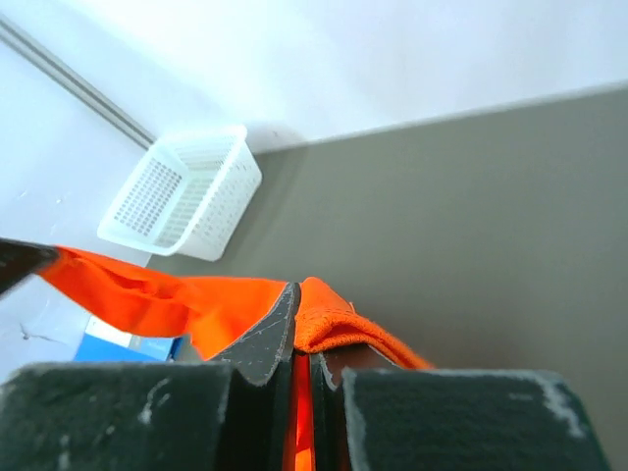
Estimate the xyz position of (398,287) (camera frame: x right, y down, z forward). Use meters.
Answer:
(0.104, 0.060, 0.470)

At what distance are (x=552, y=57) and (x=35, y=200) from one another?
0.881 m

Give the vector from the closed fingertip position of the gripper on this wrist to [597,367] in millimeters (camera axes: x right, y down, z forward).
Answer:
(245, 90, 175)

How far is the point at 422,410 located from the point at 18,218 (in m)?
0.896

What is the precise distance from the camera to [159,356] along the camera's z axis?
2.058ft

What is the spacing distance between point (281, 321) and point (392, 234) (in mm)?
434

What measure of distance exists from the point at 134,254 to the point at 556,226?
83.2 centimetres

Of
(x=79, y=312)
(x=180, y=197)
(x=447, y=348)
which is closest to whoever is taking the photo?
(x=447, y=348)

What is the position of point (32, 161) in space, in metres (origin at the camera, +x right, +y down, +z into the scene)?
(-0.545, -0.150, 0.737)

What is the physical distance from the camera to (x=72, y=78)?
30.11 inches

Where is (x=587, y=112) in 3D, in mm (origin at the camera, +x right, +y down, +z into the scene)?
(325, -150, 452)

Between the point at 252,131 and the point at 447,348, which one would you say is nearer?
the point at 447,348

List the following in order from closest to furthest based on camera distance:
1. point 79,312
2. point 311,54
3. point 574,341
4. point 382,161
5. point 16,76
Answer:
point 574,341 < point 311,54 < point 382,161 < point 16,76 < point 79,312

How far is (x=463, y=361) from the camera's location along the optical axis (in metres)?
0.385

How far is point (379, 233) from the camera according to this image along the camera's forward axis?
1.747 ft

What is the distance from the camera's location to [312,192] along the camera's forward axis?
65.9cm

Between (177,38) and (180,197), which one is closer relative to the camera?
(177,38)

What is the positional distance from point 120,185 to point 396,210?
0.649 metres

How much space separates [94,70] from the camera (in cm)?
73.3

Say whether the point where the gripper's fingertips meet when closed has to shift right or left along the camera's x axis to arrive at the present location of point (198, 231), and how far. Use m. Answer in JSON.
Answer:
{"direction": "left", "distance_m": 0.181}

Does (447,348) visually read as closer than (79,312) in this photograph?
Yes

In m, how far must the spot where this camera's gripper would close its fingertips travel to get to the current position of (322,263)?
0.412

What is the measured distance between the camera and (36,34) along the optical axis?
69.6 centimetres

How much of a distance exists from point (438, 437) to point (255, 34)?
1.959ft

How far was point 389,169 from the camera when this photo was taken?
0.588 metres

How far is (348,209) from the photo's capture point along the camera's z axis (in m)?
0.589

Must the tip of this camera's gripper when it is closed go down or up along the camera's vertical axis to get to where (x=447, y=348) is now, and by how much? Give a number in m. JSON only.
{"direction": "down", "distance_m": 0.095}
